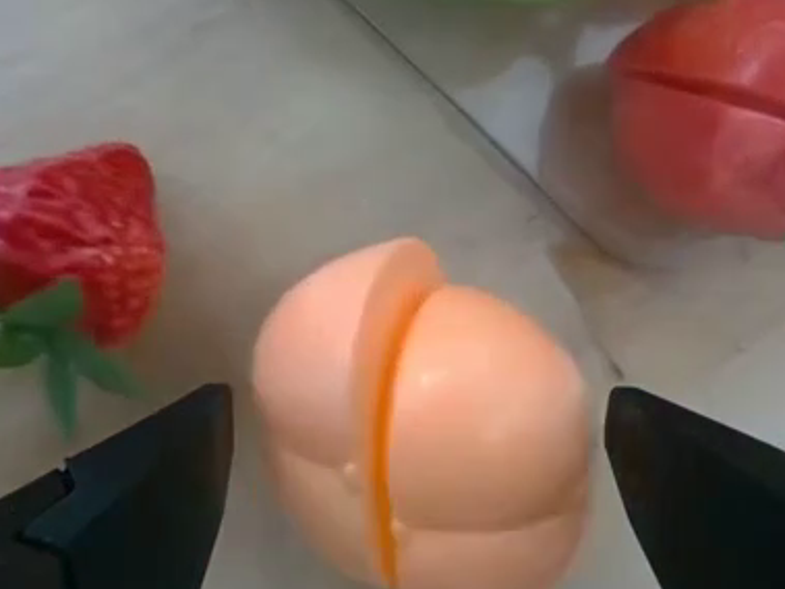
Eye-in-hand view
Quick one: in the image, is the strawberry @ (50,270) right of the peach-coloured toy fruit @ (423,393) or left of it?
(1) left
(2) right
1
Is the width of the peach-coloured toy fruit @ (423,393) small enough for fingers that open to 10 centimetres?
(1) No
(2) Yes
2
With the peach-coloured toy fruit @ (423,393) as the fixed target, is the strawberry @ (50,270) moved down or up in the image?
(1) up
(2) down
2
